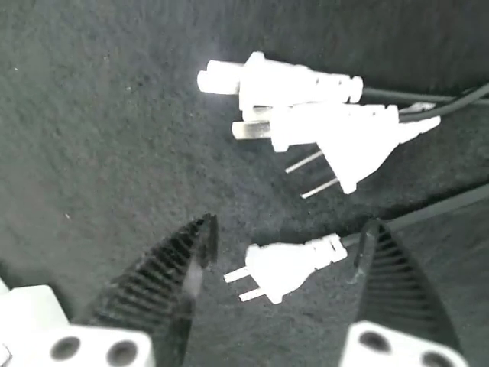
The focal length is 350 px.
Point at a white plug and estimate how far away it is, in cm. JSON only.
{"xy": [263, 82], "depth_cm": 11.4}
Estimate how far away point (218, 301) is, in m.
0.18
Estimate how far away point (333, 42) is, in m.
0.12
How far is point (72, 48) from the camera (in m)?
0.14
